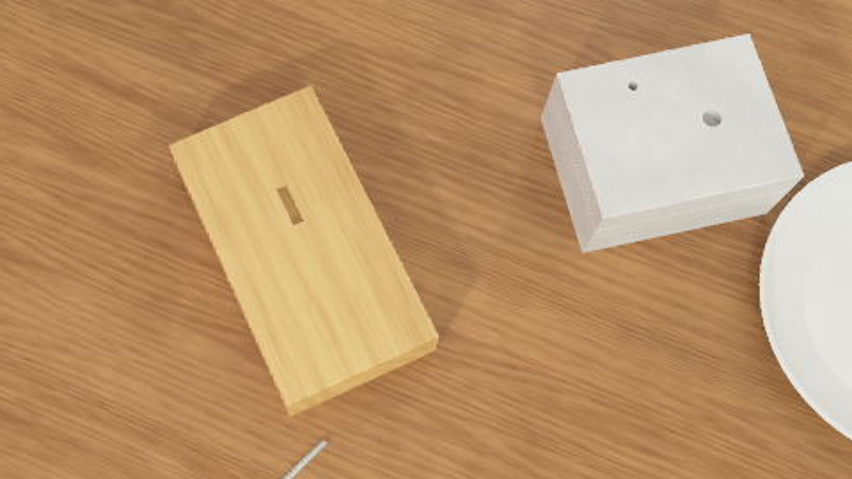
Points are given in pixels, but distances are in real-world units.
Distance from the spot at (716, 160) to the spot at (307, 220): 21cm
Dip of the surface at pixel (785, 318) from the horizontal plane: 23°
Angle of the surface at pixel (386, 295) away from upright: 90°
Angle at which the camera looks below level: 70°
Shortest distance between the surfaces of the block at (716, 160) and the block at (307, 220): 10cm
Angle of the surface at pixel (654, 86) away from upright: 90°
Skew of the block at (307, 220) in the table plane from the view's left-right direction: 64°
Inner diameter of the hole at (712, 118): 1cm
